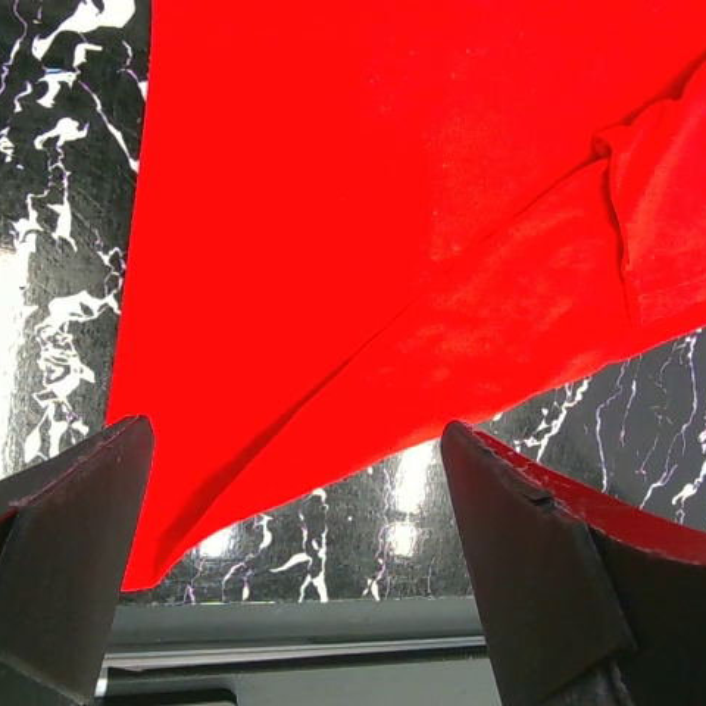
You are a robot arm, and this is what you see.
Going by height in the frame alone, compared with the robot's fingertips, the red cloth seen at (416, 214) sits higher.
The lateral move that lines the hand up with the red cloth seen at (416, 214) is 6cm right.
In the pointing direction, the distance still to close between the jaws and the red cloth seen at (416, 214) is 17cm.
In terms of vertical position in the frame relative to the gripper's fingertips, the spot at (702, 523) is further down.
